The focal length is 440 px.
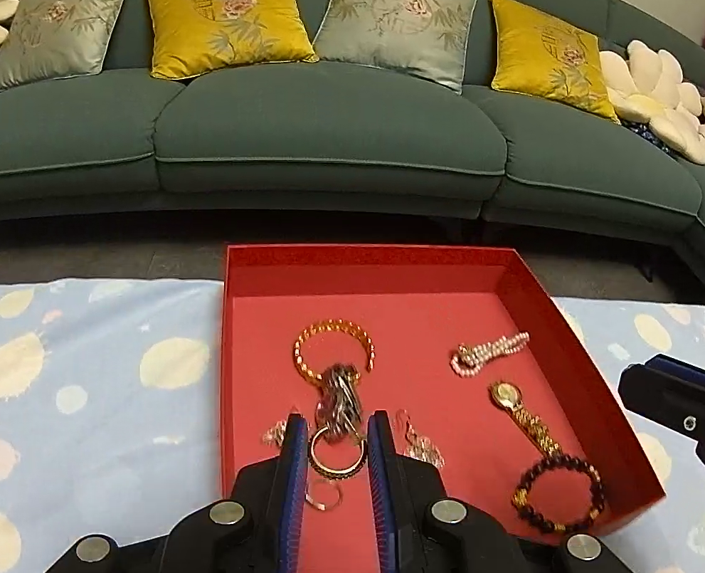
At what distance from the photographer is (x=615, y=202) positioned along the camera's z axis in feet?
2.975

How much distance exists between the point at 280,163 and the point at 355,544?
2.288 feet

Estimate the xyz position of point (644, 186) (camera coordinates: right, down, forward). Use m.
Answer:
(0.733, -0.265, 0.913)

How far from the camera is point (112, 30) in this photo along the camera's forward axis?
96.2cm

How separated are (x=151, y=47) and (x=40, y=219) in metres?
0.593

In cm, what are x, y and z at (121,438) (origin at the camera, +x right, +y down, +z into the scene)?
(-14.1, 9.1, 23.0)

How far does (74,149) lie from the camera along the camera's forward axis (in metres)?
0.701

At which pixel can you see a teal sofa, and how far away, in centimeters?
(308, 127), 78.2 centimeters

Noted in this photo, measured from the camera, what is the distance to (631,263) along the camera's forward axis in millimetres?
1280

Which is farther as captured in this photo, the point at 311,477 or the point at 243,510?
the point at 311,477

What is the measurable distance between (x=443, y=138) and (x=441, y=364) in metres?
0.635

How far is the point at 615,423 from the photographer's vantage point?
0.238m

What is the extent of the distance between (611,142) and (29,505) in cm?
124.8

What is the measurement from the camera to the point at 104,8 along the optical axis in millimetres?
882

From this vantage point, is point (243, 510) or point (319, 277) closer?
point (243, 510)

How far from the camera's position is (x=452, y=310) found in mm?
361

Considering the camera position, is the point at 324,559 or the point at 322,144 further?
the point at 322,144

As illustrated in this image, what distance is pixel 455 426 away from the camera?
0.274m
